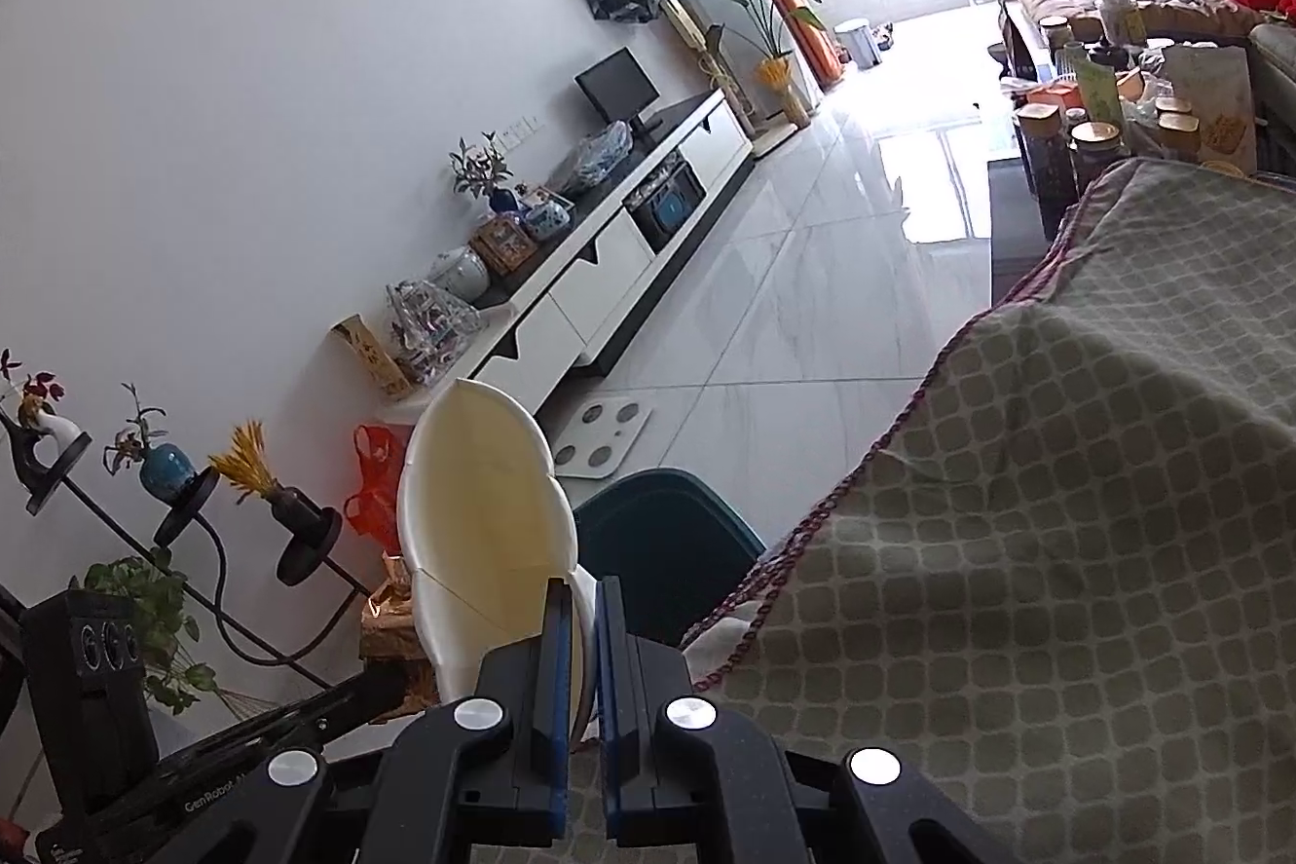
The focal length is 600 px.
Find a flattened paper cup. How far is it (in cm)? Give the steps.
Location: (484, 523)
Edge pixels: (409, 566), (576, 537)
Size in pixels = √((576 - 409)² + (566 - 537)²) = 169 px
Physical size ≈ 3.7 cm
Distance = focal length × physical size / size in pixels = 600 × 3.7 / 169 = 13.1 cm
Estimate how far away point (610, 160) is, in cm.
208.6
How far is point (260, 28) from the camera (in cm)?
135.8
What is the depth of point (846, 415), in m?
1.187
